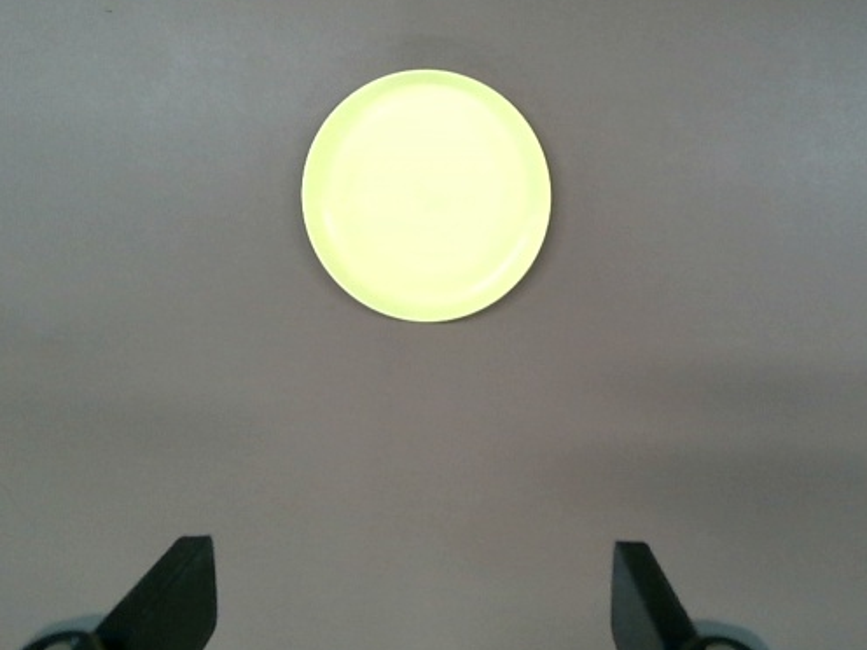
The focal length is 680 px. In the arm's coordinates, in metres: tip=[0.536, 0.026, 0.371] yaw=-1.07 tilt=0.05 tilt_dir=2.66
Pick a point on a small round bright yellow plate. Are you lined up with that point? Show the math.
Small round bright yellow plate: at (429, 194)
Spot straight below the gripper: (467, 319)
Error right in the image ≈ -0.028 m
Error up in the image ≈ 0.097 m
Image right, in the arm's axes = (cos(yaw), sin(yaw)) = (cos(-1.07), sin(-1.07)) = (0.480, -0.877)
Image up, in the arm's axes = (-sin(yaw), cos(yaw)) = (0.877, 0.480)
Move = error right × image right + error up × image up = -0.028 × (0.480, -0.877) + 0.097 × (0.877, 0.480) = (0.072, 0.071) m
Goal = tip + move = (0.536, 0.026) + (0.072, 0.071) = (0.608, 0.097) m
Distance to move = √(0.072² + 0.071²) = 0.101 m
Lined up (within 0.02 m)? 0.101 ≥ 0.02, so no
